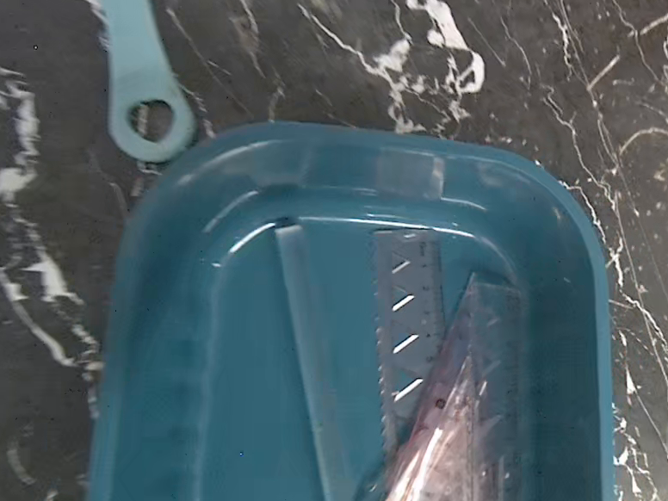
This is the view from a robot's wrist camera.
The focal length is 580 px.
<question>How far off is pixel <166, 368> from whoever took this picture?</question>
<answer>22.8 cm</answer>
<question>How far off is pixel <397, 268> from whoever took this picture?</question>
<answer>26.4 cm</answer>
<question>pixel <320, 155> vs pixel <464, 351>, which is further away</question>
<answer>Pixel <464, 351></answer>
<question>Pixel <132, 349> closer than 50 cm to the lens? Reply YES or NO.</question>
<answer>YES</answer>
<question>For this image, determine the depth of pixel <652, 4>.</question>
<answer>29.5 cm</answer>
